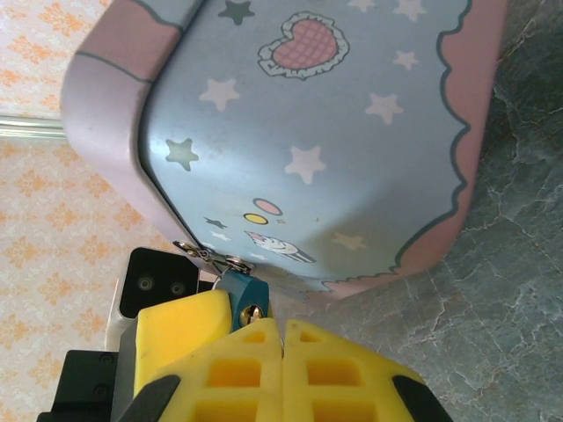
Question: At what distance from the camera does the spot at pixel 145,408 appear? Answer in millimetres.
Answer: 55mm

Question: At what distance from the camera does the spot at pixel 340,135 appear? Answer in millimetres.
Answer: 71mm

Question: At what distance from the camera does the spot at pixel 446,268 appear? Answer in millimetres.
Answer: 178mm

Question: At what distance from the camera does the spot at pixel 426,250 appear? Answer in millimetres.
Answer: 72mm

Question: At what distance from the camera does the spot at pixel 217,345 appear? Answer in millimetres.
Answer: 76mm

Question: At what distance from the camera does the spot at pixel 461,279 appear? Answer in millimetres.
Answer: 169mm

